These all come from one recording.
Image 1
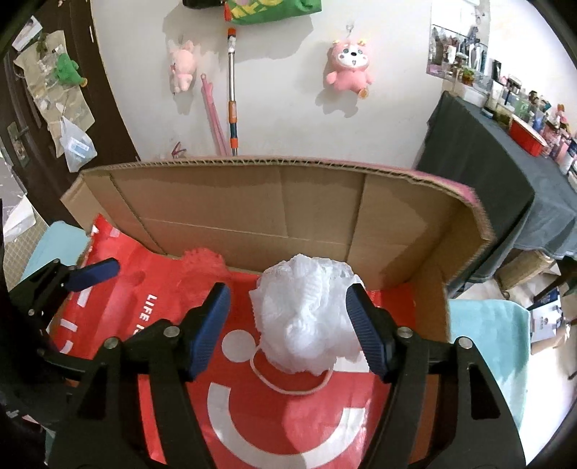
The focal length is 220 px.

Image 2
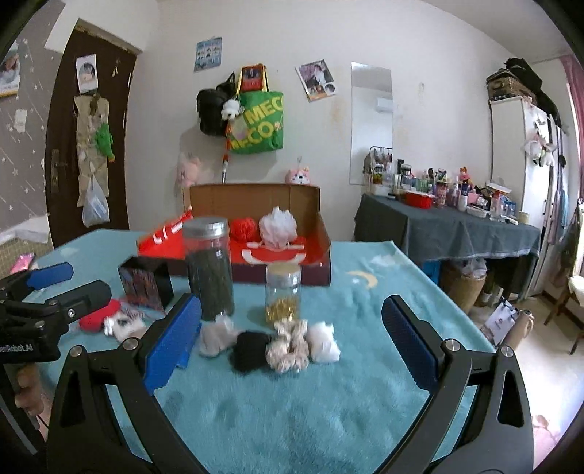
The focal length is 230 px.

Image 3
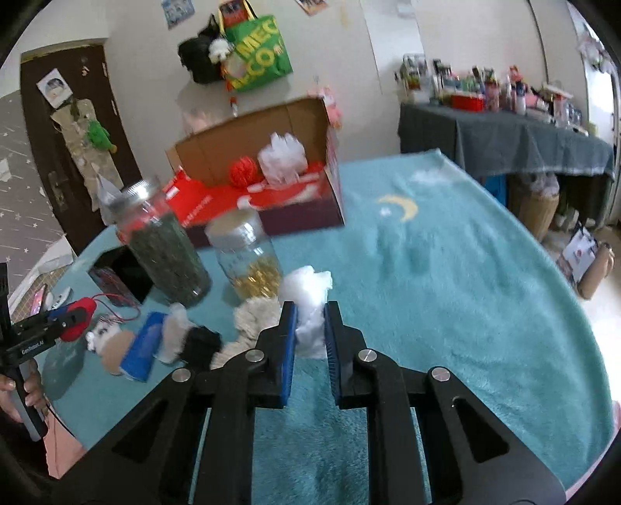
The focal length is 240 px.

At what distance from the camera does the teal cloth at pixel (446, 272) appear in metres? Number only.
0.176
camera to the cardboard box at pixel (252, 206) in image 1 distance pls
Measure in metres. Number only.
0.150
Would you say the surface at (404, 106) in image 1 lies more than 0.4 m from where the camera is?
yes
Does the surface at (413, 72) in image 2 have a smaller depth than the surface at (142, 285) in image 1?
no
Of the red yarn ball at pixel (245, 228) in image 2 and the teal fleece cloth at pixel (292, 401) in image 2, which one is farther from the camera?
red yarn ball
